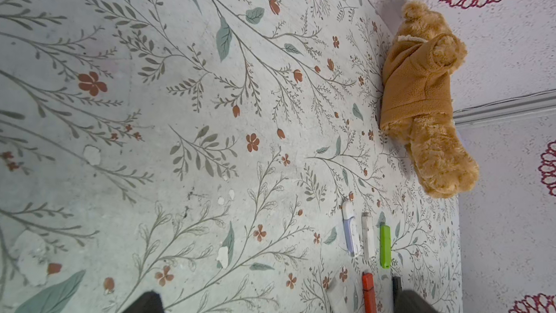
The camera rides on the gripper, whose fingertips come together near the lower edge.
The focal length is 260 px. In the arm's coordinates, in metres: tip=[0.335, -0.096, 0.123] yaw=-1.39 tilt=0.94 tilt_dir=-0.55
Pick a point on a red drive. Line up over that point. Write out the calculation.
Red drive: at (369, 289)
Where the gripper would land: (169, 258)
Gap right in the picture ~ 0.278 m
Gap up in the picture ~ -0.072 m
Picture right, in the arm's axes = (cos(yaw), sin(yaw)) = (cos(-1.39), sin(-1.39)) = (0.180, -0.984)
Picture up, in the arm's axes = (-sin(yaw), cos(yaw)) = (0.984, 0.180)
Move = gap right * picture right + gap up * picture up = 0.278 * (0.180, -0.984) + (-0.072) * (0.984, 0.180) = (-0.021, -0.287) m
New position = tip + move = (0.335, -0.096) + (-0.021, -0.287) = (0.314, -0.383) m
Length of the move = sqrt((-0.021)**2 + (-0.287)**2) = 0.288 m
Lined up before moving (within 0.02 m)? 0.288 >= 0.02, so no
